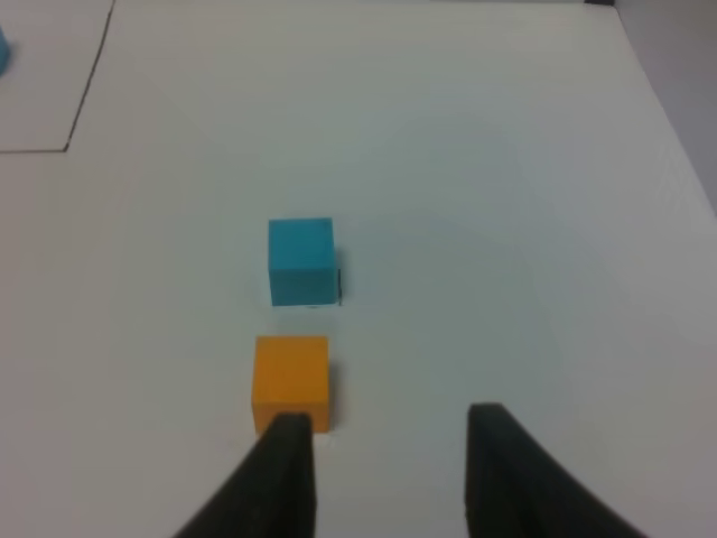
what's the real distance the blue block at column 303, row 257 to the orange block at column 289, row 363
about 0.072 m
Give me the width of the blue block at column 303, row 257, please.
about 0.039 m
